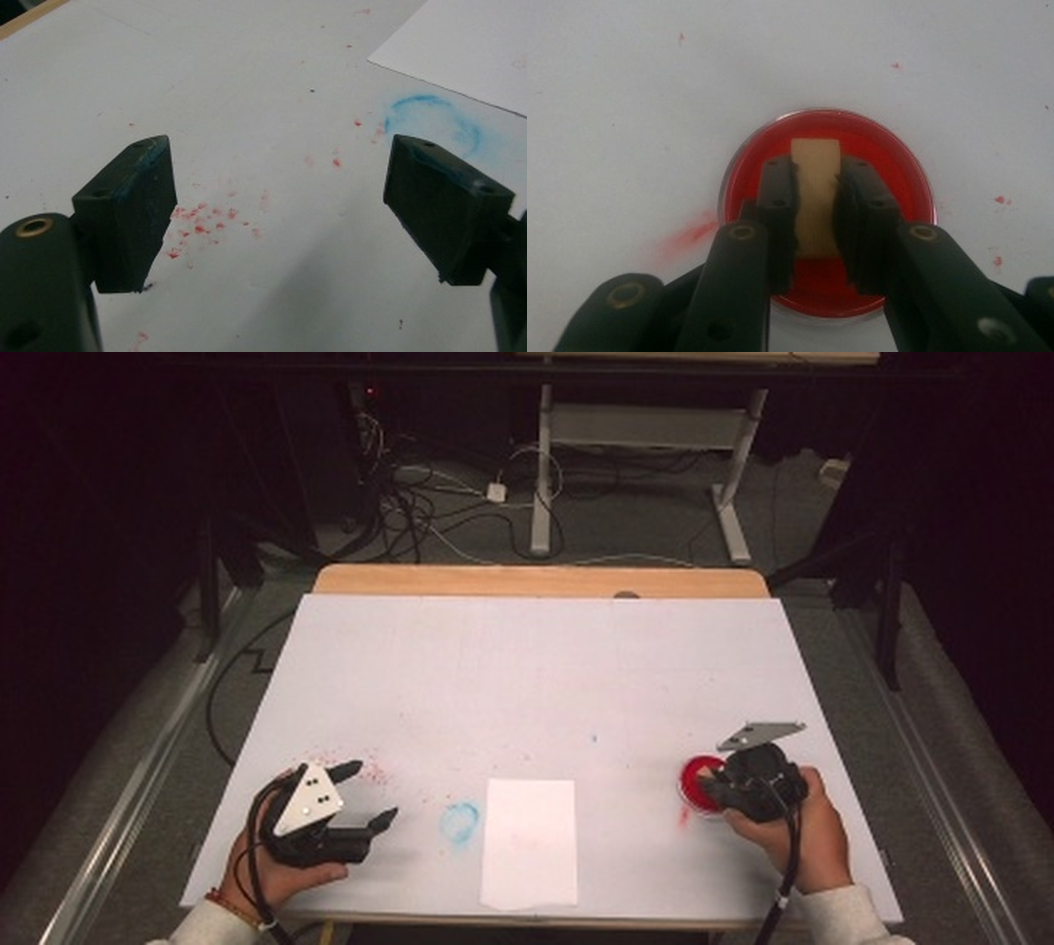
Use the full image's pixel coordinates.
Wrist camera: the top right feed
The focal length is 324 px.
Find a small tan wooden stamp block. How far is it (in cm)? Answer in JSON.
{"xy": [815, 190], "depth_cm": 9.9}
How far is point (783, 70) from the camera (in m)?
0.147
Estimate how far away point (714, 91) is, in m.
0.142
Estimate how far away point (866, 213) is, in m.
0.076
